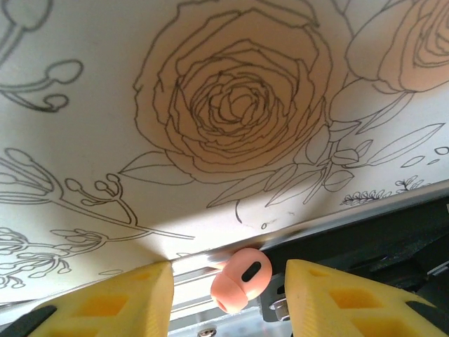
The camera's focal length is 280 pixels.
How big is the gap between the gripper tips and the earbud seen at (245, 276)? In inches, please.
=> 0.3
